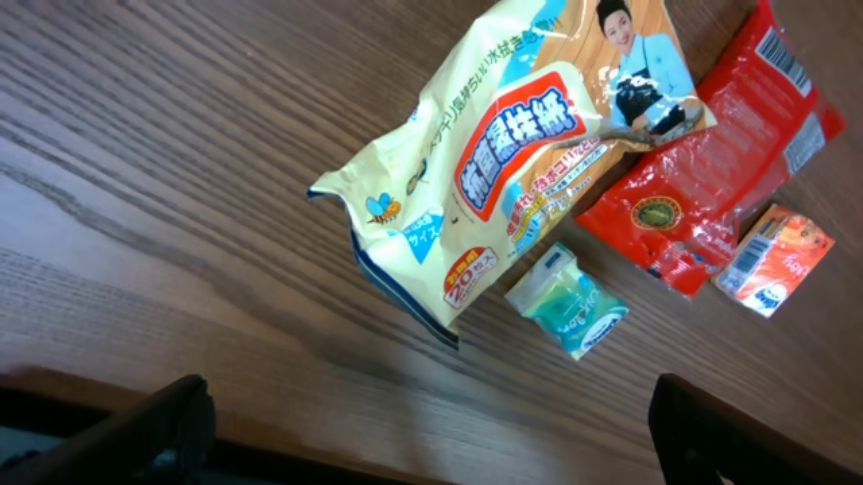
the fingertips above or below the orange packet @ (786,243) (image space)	Below
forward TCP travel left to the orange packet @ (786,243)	0.210 m
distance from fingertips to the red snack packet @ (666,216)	0.236 m
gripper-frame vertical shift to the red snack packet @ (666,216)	Down by 0.032 m
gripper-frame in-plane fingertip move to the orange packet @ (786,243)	Right by 0.256 m, down by 0.064 m
